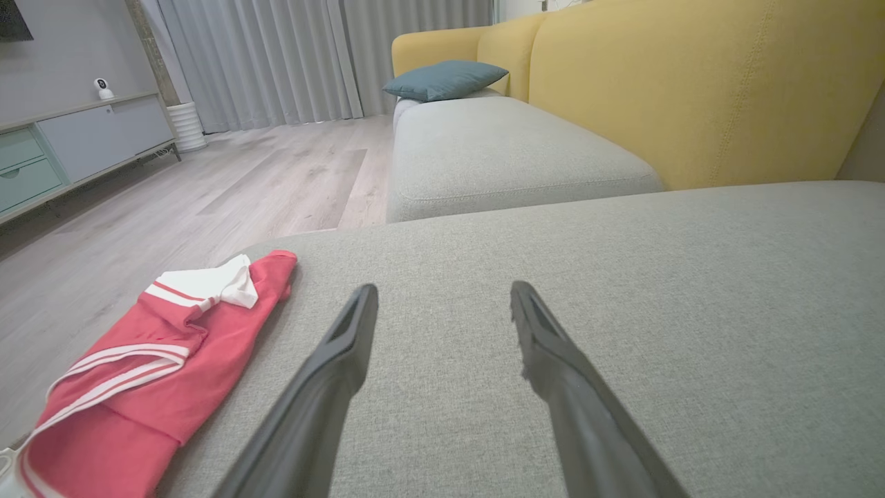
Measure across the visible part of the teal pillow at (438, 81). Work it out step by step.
Physical span: about 65.5 cm
Opposite edges: (383, 88), (507, 73)
Span in the image = sqrt((507 - 383)^2 + (88 - 73)^2) = 125 px
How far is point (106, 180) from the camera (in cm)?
228.7
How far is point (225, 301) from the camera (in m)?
0.284
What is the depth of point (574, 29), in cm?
107.6
